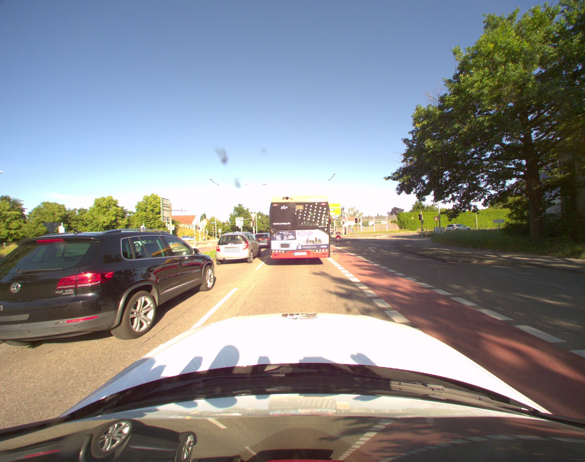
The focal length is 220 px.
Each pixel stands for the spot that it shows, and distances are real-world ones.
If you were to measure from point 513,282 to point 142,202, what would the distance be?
226ft

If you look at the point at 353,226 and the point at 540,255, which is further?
the point at 353,226

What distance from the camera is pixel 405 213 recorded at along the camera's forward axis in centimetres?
6498

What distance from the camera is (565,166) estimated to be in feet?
43.5

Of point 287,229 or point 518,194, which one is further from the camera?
point 518,194

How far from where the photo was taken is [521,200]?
15803 mm

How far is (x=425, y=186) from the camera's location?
1455 cm

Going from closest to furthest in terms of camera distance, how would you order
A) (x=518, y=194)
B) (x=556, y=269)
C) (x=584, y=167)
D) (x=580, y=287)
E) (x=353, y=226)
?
(x=580, y=287) → (x=556, y=269) → (x=584, y=167) → (x=518, y=194) → (x=353, y=226)

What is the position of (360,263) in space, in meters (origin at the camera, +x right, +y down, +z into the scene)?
(2.94, 1.51, 9.99)

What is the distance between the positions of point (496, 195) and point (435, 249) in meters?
6.52

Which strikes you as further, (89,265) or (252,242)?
(252,242)

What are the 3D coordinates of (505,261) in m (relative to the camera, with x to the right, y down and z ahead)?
(8.40, 1.25, 8.80)

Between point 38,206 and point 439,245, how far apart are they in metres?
99.5

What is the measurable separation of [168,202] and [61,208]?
1864 inches

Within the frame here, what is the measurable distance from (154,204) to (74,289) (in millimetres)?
63148

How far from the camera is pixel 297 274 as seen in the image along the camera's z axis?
301 inches

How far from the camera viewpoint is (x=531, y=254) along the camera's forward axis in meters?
9.92

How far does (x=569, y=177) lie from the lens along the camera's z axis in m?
13.7

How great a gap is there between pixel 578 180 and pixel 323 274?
19.3 metres

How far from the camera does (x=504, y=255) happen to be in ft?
33.2

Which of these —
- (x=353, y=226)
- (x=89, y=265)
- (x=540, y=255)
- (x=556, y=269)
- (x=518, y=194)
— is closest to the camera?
(x=89, y=265)

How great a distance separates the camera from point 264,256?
13.7 metres

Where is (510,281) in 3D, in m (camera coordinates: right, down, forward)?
(6.12, 1.47, 6.26)
